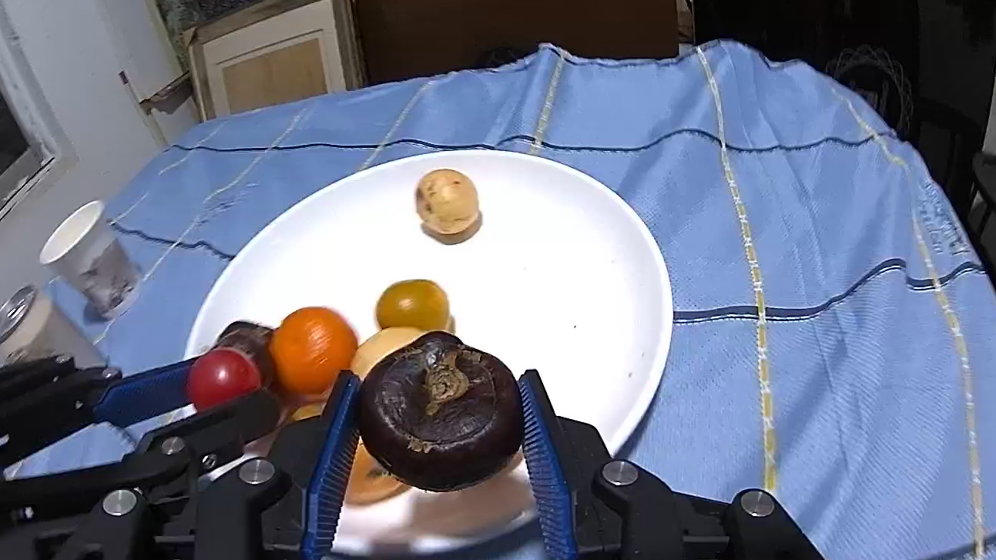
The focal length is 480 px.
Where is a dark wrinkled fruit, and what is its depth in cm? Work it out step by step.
Position in the image: (441, 417)
Endpoints: (370, 454), (513, 375)
Apparent size = sqrt((513 - 370)**2 + (454 - 375)**2) = 163 px
True size ~ 3.9 cm
Depth = focal length * true size / apparent size = 480 * 3.9 / 163 = 11.5 cm
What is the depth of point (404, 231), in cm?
31.4
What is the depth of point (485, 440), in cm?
10.1
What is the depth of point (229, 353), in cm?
15.8
